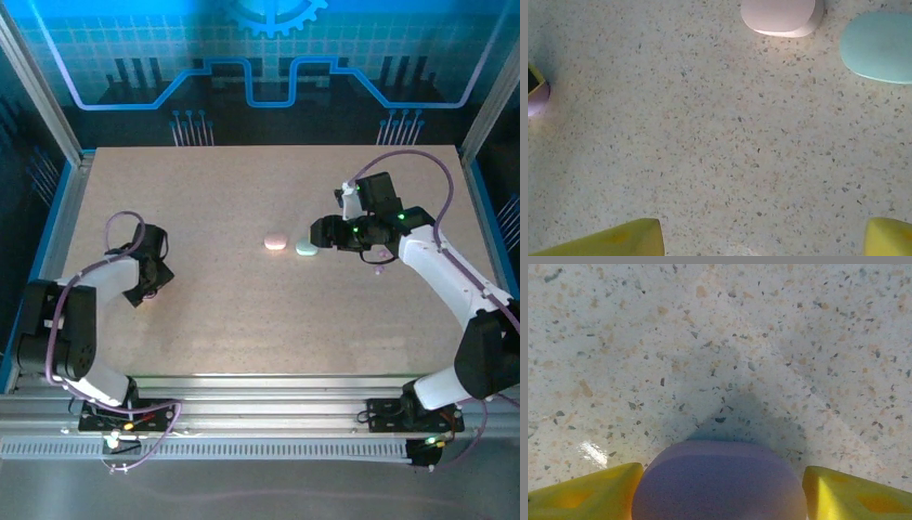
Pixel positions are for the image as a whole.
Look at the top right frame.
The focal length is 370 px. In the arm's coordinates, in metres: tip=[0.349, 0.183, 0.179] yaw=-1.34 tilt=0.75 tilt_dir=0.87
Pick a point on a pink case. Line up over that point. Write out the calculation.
Pink case: pixel (778, 6)
Going straight down, the gripper lands at: (889, 179)
Error right in the image ≈ -0.063 m
Error up in the image ≈ 0.117 m
Image right, in the arm's axes = (cos(yaw), sin(yaw)) = (cos(-1.34), sin(-1.34)) = (0.229, -0.973)
Image up, in the arm's axes = (-sin(yaw), cos(yaw)) = (0.973, 0.229)
Move = error right × image right + error up × image up = -0.063 × (0.229, -0.973) + 0.117 × (0.973, 0.229) = (0.099, 0.088) m
Goal = tip + move = (0.349, 0.183) + (0.099, 0.088) = (0.448, 0.271) m
Length of the move = √(0.099² + 0.088²) = 0.132 m
Lined up already (within 0.02 m)? 0.132 ≥ 0.02, so no
